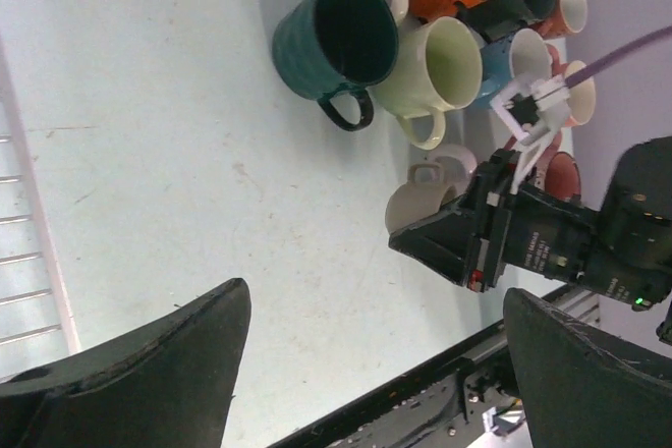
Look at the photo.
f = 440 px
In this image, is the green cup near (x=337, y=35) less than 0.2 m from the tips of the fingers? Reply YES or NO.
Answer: NO
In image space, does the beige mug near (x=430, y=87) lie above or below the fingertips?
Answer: above
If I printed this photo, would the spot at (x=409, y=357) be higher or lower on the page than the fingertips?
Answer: lower
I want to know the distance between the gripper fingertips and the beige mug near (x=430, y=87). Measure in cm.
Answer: 31.9 cm
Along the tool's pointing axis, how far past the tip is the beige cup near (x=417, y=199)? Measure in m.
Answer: 0.198 m
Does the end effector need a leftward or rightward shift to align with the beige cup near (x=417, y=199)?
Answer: right
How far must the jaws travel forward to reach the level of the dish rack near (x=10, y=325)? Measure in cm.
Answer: 6.6 cm
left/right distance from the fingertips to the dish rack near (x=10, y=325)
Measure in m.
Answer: 0.251 m left
